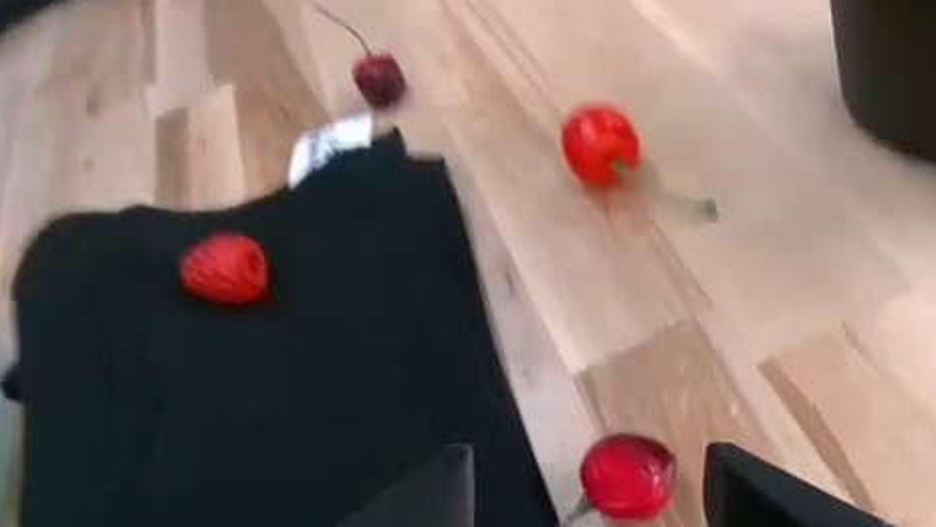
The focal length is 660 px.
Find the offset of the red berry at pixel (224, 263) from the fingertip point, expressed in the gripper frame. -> Left 11.5 cm / up 0.9 cm / forward 11.9 cm
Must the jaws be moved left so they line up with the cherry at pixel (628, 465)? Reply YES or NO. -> NO
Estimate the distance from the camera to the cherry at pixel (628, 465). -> 14.7 cm
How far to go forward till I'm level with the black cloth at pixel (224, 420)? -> 7.3 cm
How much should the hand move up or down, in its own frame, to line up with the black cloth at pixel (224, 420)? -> Down 2.7 cm
